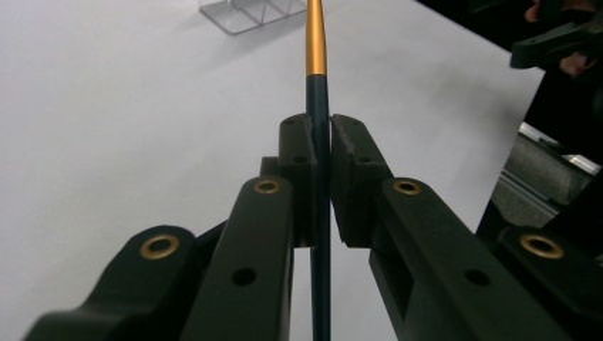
### Of point [383, 182] and point [268, 41], which one is farther from the camera?
1) point [383, 182] 2) point [268, 41]
2) point [268, 41]

### Would you say point [353, 193] lies more than 5.5 centimeters from where the camera is?
1) No 2) Yes
2) Yes

### Of the two, point [542, 188] and point [461, 172], which is closest to the camera?
1) point [461, 172] 2) point [542, 188]
1) point [461, 172]

### Can you tell how far point [346, 56] is from the camera?
1) 24.5 centimeters 2) 34.7 centimeters 3) 49.1 centimeters
2) 34.7 centimeters

### Work out how far point [57, 256] is from the camera's viewpoint.
1) 8.8 centimeters 2) 17.0 centimeters
2) 17.0 centimeters

### What's the distance between point [461, 172] and point [57, 256]?
1) 59.8 centimeters 2) 30.8 centimeters
2) 30.8 centimeters

